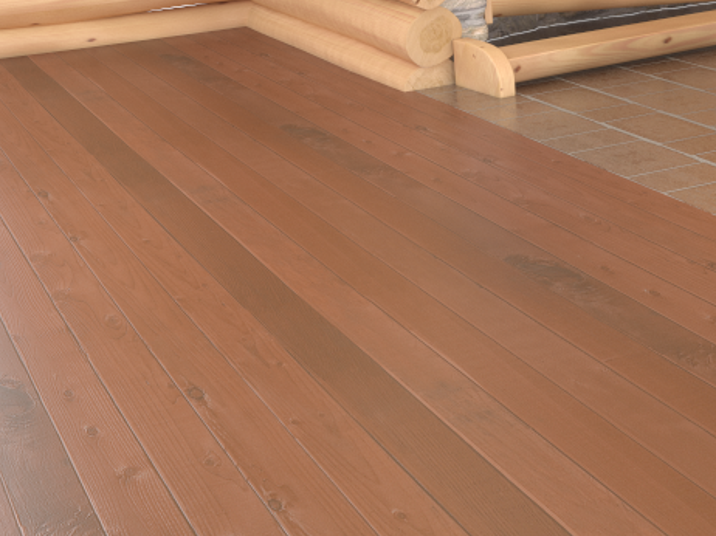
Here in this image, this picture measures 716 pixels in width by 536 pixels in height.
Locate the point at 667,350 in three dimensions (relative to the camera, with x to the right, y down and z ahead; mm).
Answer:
(963, 257, 4212)

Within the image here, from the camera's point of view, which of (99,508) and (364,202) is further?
(364,202)

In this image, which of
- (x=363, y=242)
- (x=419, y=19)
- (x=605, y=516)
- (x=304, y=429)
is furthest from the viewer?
(x=419, y=19)

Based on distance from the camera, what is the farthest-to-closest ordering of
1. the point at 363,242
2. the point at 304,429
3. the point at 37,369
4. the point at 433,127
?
the point at 433,127 → the point at 363,242 → the point at 37,369 → the point at 304,429

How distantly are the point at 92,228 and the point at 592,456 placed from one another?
120 inches

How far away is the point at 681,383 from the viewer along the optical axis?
3979 millimetres

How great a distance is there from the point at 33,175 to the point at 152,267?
1.77m

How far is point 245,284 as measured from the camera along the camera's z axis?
17.0 feet

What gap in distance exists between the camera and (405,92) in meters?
8.10

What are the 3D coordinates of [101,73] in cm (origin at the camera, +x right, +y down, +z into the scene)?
(-169, -128, 941)

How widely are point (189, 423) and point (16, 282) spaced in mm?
1637

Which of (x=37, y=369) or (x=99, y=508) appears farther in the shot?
(x=37, y=369)

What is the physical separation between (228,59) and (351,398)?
18.9ft

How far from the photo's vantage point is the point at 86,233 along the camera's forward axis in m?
5.97

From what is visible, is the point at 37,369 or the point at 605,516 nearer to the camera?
the point at 605,516

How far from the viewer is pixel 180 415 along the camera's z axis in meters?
4.12

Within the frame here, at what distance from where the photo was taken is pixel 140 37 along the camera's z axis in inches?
415

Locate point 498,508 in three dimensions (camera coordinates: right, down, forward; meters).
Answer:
(0.35, 0.60, 3.40)

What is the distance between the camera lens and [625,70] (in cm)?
819

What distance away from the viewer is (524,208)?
5.75 meters

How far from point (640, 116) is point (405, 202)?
1.74m

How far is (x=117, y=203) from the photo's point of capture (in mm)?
6360

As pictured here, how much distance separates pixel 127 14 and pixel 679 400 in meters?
7.58
